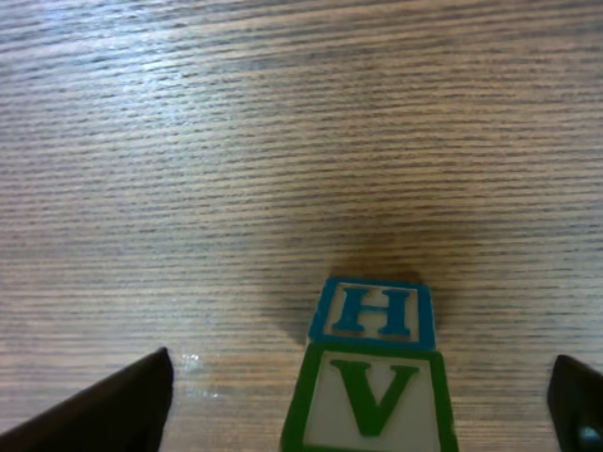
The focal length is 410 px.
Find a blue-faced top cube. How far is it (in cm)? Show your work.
Pixel: (373, 313)
Edges: (317, 308), (432, 317)
Apparent span = √((432 - 317)² + (317 - 308)²) = 115 px
Real span ≈ 2.9 cm
Depth = focal length × real span / apparent span = 410 × 2.9 / 115 = 10.3 cm
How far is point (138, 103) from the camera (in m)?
0.104
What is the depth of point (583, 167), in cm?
10.3
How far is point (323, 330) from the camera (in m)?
0.093
